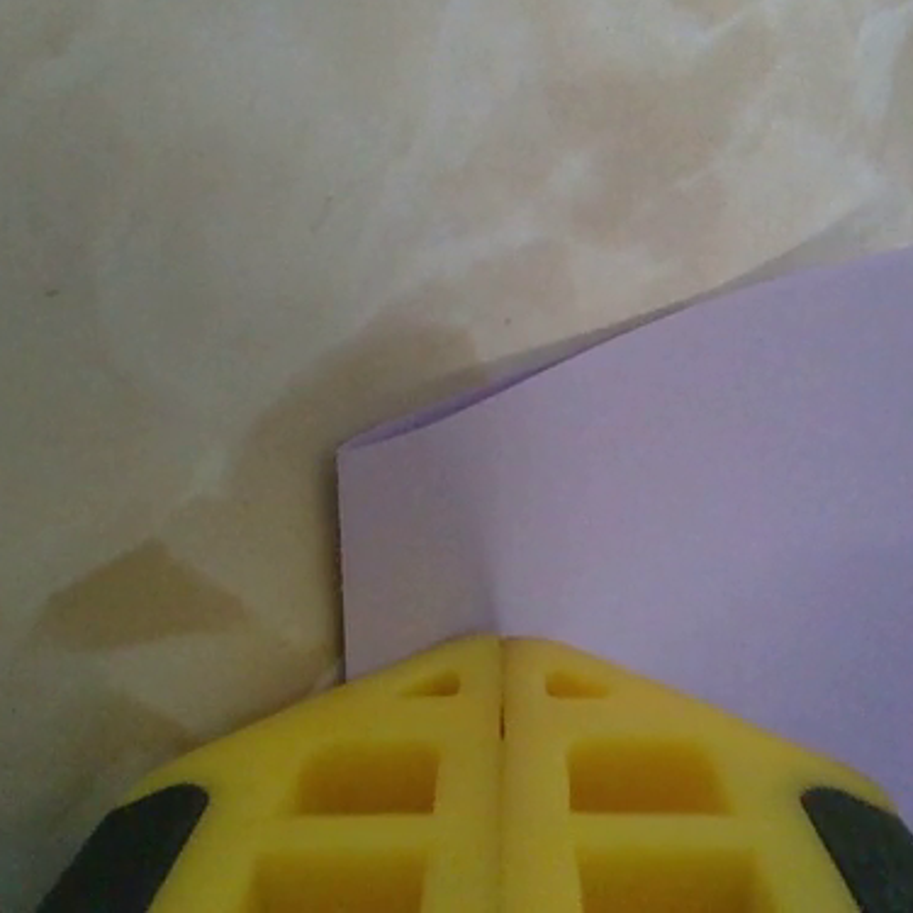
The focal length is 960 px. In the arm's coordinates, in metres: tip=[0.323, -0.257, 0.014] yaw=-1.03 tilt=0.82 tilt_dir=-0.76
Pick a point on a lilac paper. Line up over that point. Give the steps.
Lilac paper: pixel (743, 500)
Where the gripper would land: (488, 678)
Error right in the image ≈ 0.036 m
Error up in the image ≈ 0.010 m
Image right, in the arm's axes = (cos(yaw), sin(yaw)) = (cos(-1.03), sin(-1.03)) = (0.515, -0.857)
Image up, in the arm's axes = (-sin(yaw), cos(yaw)) = (0.857, 0.515)
Move = error right × image right + error up × image up = 0.036 × (0.515, -0.857) + 0.010 × (0.857, 0.515) = (0.027, -0.026) m
Goal = tip + move = (0.323, -0.257) + (0.027, -0.026) = (0.350, -0.283) m
Distance to move = √(0.027² + (-0.026)²) = 0.037 m
Lined up to begin with (within 0.02 m)? 0.037 ≥ 0.02, so no
